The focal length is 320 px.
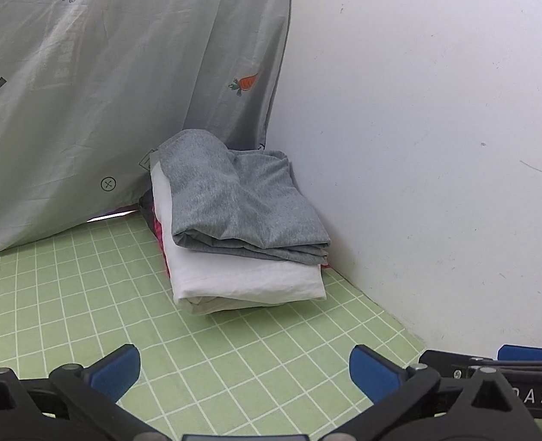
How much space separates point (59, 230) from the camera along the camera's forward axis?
50.2 centimetres

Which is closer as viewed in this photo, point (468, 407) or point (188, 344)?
point (468, 407)

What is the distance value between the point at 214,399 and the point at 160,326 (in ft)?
0.410

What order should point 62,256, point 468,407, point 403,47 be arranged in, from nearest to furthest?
point 468,407 < point 403,47 < point 62,256

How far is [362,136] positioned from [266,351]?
338mm

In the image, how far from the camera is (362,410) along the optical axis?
11.74 inches

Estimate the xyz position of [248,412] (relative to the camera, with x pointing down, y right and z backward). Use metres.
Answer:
(0.192, -0.020, -0.280)

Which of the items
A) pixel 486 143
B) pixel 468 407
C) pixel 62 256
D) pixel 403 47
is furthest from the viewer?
pixel 62 256

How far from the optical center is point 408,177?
41.9 cm

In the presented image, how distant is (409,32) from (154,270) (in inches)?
20.28

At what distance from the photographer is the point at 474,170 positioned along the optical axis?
1.105ft

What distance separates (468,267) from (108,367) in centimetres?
41.9

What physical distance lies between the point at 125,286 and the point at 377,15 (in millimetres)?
546

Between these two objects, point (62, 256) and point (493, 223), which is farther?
point (62, 256)

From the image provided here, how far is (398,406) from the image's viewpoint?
0.065m

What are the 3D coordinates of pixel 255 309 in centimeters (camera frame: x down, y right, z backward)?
(12.2, -2.1, -42.6)

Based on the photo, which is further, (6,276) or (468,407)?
(6,276)

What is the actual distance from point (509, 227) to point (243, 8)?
539 millimetres

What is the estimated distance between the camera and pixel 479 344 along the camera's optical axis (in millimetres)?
350

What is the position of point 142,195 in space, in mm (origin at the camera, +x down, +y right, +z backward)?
(-51, -238, -565)

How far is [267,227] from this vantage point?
1.378ft

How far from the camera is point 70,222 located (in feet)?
1.677

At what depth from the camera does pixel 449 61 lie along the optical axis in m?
0.326
